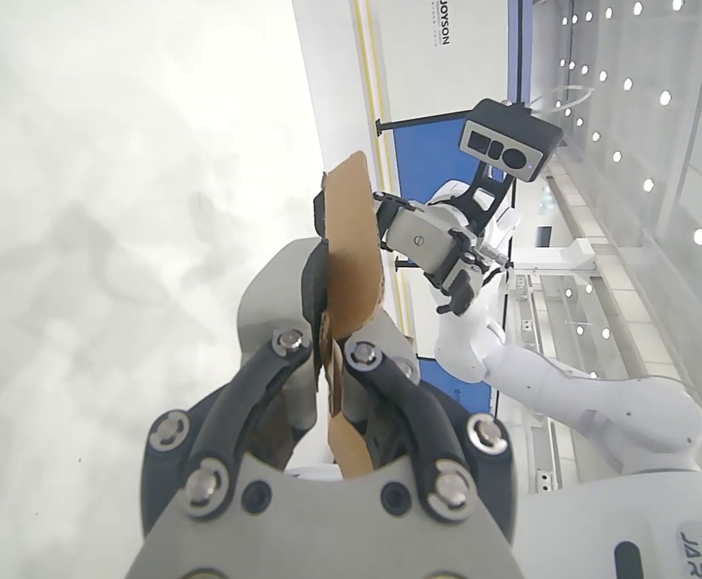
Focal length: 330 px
Question: Which is farther out, the point at 620,194 or the point at 661,250?
Answer: The point at 620,194 is the farther one.

Question: Calculate the distance from the point at 661,250 to the point at 152,577. Use feet. Round it.
Answer: It comes to 20 ft.

Question: What's the z-distance of the point at 184,32 from the camera, in feet? Round it.
Answer: It's 1 ft away.

Question: The point at 567,173 from the point at 458,4, distance, in feet? Round it.
Answer: I get 16 ft.

Question: The point at 458,4 is how far from the camera, in feet? Round it.
Answer: Approximately 7 ft.

Question: Where along the depth axis is the point at 567,173, counting from the camera, in feet? Round it.
Answer: 20 ft, roughly.

Question: Can you tell me whether the point at 649,443 or the point at 152,577 is closer to the camera?
Answer: The point at 152,577, it seems.

